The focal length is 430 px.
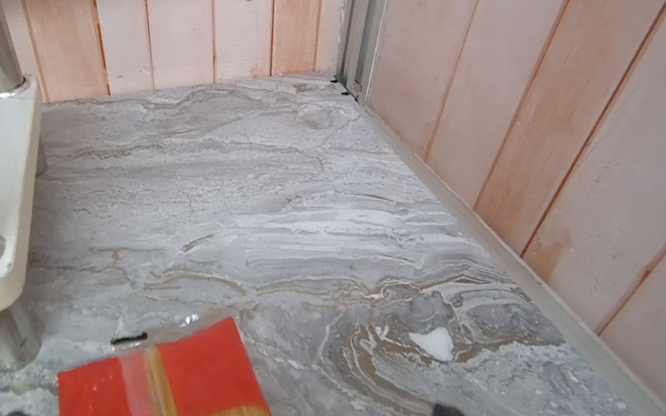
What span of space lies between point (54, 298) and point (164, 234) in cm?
7.6

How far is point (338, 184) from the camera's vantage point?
0.339 m

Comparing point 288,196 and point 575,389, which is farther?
point 288,196

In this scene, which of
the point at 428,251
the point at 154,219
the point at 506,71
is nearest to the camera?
the point at 154,219

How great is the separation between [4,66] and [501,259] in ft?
1.136

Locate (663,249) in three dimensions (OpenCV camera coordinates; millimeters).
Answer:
(179, 21, 300)

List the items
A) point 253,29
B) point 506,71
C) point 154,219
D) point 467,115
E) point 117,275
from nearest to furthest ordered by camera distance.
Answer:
point 117,275, point 154,219, point 506,71, point 467,115, point 253,29

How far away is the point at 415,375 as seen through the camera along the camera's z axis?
0.235m

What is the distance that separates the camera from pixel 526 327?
0.271m

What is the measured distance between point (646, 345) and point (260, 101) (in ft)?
1.061

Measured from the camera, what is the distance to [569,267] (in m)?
0.349

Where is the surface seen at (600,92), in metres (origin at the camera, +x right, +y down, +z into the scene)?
(0.156, -0.068, 0.311)

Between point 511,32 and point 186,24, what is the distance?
0.968 feet

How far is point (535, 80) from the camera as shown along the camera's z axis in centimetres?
34.5

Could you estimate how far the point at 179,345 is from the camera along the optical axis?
0.628 feet

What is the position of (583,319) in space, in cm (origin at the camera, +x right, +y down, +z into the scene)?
(15.9, 6.8, 34.3)

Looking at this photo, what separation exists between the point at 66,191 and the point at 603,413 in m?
0.334

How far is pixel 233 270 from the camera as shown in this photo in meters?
0.260

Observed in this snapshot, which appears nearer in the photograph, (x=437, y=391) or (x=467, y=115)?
(x=437, y=391)

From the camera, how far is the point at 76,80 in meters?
0.406

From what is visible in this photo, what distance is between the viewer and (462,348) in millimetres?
252

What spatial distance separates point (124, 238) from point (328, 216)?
0.140 metres

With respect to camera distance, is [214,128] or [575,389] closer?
[575,389]
